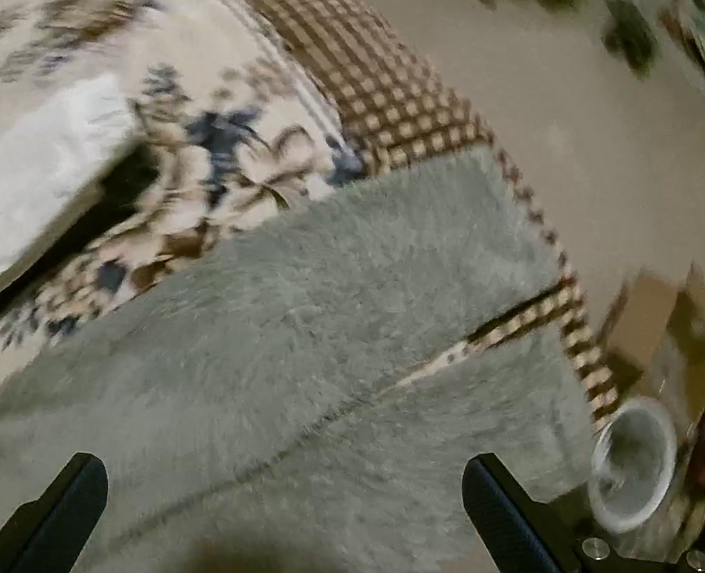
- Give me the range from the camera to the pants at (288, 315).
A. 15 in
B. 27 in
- A. 15 in
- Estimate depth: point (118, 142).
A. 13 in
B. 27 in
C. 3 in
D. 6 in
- A. 13 in
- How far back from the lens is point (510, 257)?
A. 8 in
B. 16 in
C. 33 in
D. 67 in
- B. 16 in
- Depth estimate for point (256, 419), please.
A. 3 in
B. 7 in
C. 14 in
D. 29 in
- C. 14 in
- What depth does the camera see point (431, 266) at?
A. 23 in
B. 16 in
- B. 16 in
